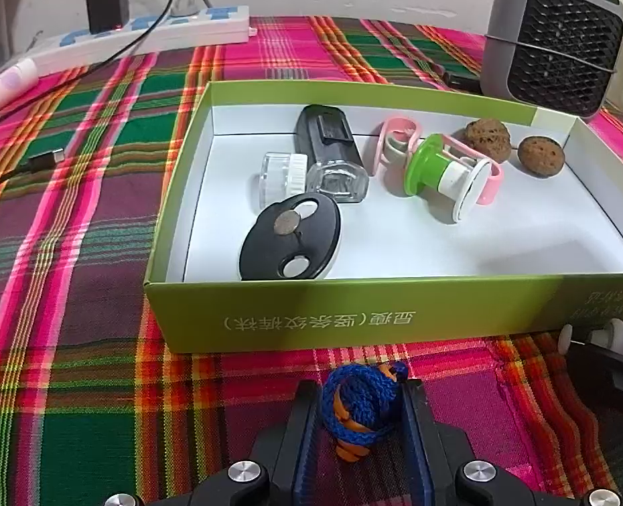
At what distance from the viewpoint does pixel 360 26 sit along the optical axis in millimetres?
444

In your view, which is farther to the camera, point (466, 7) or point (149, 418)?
point (466, 7)

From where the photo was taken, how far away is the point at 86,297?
14.8 centimetres

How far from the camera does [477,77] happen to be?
32.5 cm

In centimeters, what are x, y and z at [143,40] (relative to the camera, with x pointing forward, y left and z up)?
(34.4, 16.9, 21.0)

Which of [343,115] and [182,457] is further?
[343,115]

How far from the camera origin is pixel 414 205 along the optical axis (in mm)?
194

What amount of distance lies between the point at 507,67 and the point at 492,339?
8.84 inches

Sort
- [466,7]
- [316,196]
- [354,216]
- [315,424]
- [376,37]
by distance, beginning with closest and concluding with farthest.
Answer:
1. [315,424]
2. [316,196]
3. [354,216]
4. [376,37]
5. [466,7]

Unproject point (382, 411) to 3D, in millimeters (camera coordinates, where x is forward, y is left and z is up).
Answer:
(105, -19, -43)

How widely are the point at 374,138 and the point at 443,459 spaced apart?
190 millimetres

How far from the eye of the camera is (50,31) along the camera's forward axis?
0.444 m

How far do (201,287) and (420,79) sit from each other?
292mm

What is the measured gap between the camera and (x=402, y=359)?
13.6 cm

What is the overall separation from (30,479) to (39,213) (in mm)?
136

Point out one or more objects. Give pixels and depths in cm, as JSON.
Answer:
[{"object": "checked tabletop", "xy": [25, 369], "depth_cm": 12.4}, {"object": "green box", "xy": [394, 312], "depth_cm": 12.0}, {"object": "black case", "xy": [291, 236], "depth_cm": 14.5}]

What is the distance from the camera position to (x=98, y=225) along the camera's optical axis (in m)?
0.178

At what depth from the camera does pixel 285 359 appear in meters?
0.134
